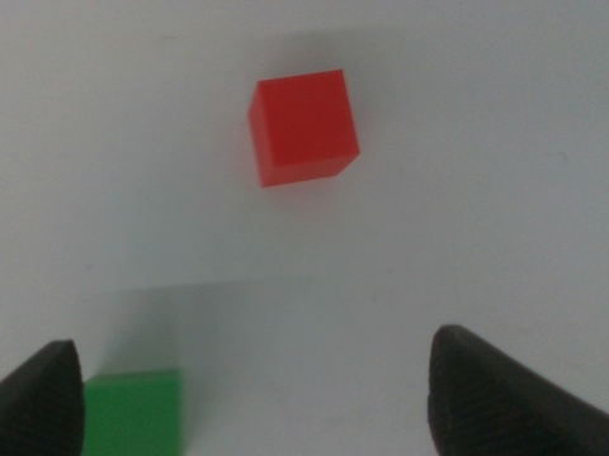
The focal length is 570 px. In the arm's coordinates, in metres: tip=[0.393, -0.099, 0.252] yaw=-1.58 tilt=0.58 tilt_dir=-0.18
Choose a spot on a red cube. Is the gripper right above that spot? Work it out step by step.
Red cube: at (306, 127)
Where the gripper would land: (218, 351)
Error right in the image ≈ 0.049 m
Error up in the image ≈ 0.116 m
Image right, in the arm's axes = (cos(yaw), sin(yaw)) = (cos(-1.58), sin(-1.58)) = (-0.009, -1.000)
Image up, in the arm's axes = (-sin(yaw), cos(yaw)) = (1.000, -0.009)
Move = error right × image right + error up × image up = 0.049 × (-0.009, -1.000) + 0.116 × (1.000, -0.009) = (0.116, -0.050) m
Target = tip + move = (0.393, -0.099) + (0.116, -0.050) = (0.509, -0.149) m
Distance to move = √(0.116² + (-0.050)²) = 0.126 m
Lined up (within 0.02 m)? 0.126 ≥ 0.02, so no
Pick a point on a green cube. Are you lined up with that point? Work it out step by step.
Green cube: at (132, 408)
Where the gripper would land: (218, 351)
Error right in the image ≈ -0.044 m
Error up in the image ≈ -0.024 m
Image right, in the arm's axes = (cos(yaw), sin(yaw)) = (cos(-1.58), sin(-1.58)) = (-0.009, -1.000)
Image up, in the arm's axes = (-sin(yaw), cos(yaw)) = (1.000, -0.009)
Move = error right × image right + error up × image up = -0.044 × (-0.009, -1.000) + (-0.024) × (1.000, -0.009) = (-0.024, 0.044) m
Target = tip + move = (0.393, -0.099) + (-0.024, 0.044) = (0.369, -0.055) m
Distance to move = √((-0.024)² + 0.044²) = 0.050 m
Lined up (within 0.02 m)? 0.050 ≥ 0.02, so no
